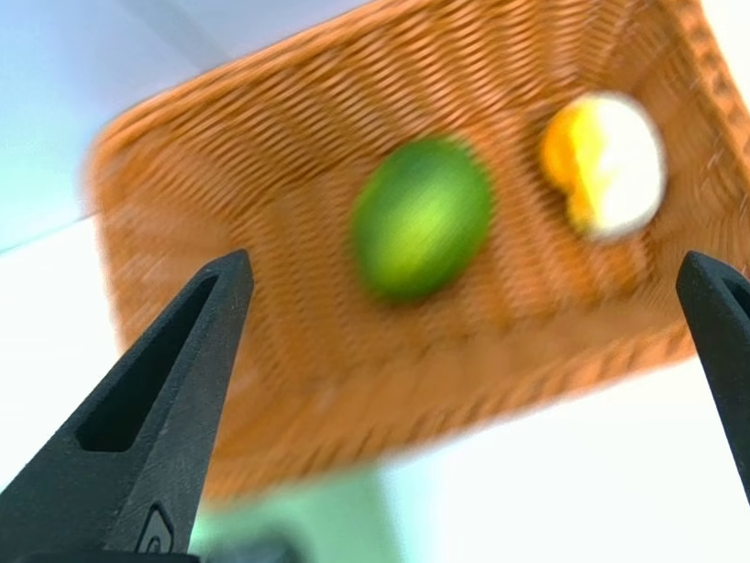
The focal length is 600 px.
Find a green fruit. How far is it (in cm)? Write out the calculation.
Position in the image: (424, 201)
Edges: (372, 292), (469, 147)
Size in the image = sqrt((469 - 372)**2 + (292 - 147)**2) = 174 px
Actual size ~ 8.3 cm
Depth = focal length * actual size / size in the image = 600 * 8.3 / 174 = 28.6 cm
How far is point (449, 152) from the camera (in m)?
0.28
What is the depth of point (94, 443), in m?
0.08
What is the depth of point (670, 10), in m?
0.25
